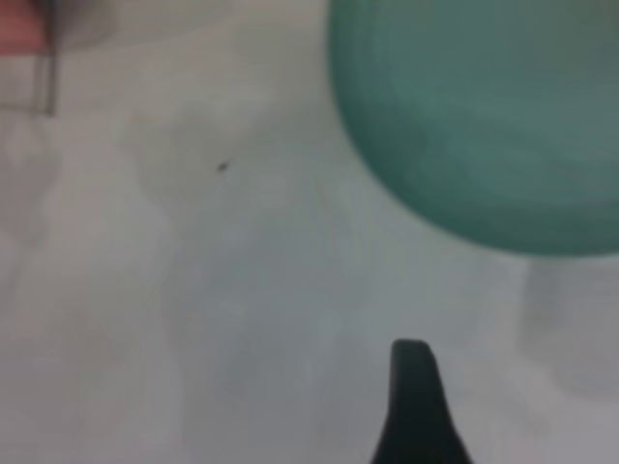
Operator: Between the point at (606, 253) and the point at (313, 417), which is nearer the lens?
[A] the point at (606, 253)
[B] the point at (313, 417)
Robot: A
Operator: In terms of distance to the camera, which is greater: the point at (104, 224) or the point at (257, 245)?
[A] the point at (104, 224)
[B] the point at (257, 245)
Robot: A
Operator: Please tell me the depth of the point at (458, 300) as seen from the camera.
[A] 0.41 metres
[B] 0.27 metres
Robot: B
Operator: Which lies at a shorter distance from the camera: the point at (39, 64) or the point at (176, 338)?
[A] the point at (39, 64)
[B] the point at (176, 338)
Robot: B
